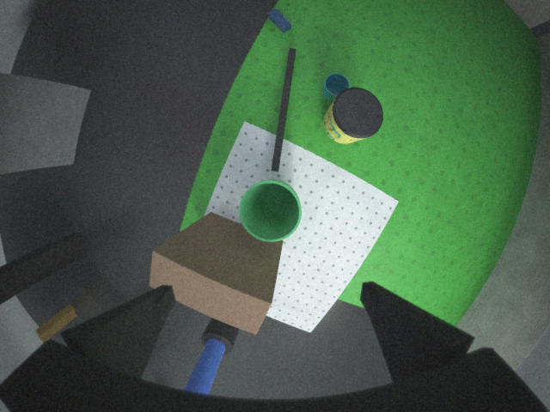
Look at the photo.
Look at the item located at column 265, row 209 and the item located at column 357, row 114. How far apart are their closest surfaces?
approximately 4.1 in
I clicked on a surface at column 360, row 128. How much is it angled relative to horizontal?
approximately 0 deg
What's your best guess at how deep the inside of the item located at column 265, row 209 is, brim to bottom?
approximately 4.4 in
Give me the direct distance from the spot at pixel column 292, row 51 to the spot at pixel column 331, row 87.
approximately 3.9 in
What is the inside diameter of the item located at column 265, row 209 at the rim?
approximately 3.1 in
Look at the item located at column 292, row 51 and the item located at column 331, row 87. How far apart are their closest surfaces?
approximately 2.3 in
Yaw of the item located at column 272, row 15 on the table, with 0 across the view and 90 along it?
approximately 56 deg
